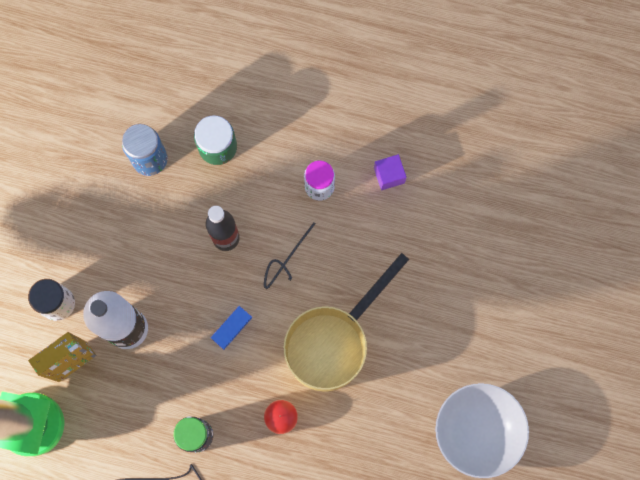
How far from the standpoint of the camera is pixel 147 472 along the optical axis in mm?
2216

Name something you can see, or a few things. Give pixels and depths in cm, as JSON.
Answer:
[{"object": "pot", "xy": [332, 340], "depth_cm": 226.8}, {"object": "bottle", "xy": [115, 320], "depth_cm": 202.0}]

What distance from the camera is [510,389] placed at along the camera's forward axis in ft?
7.38

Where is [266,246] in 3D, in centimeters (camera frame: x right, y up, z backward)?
(-11.6, -1.4, -231.5)

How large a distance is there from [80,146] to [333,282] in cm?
63.9

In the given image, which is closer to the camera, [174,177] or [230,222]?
[230,222]

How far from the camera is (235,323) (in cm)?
225.8

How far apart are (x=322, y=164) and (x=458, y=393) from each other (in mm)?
555

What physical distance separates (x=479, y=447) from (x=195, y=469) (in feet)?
1.95

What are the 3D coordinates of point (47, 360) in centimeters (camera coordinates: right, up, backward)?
(-53.5, -23.7, -209.0)

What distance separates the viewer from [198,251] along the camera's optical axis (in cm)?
231.3

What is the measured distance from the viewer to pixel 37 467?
2218mm

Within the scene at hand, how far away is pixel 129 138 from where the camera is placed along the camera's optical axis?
2218mm

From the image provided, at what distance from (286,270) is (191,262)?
0.21m

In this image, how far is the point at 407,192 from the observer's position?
2.34 meters

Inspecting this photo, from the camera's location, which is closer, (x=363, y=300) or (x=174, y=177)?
(x=363, y=300)

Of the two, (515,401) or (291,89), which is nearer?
(515,401)

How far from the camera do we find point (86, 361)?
225.1 centimetres
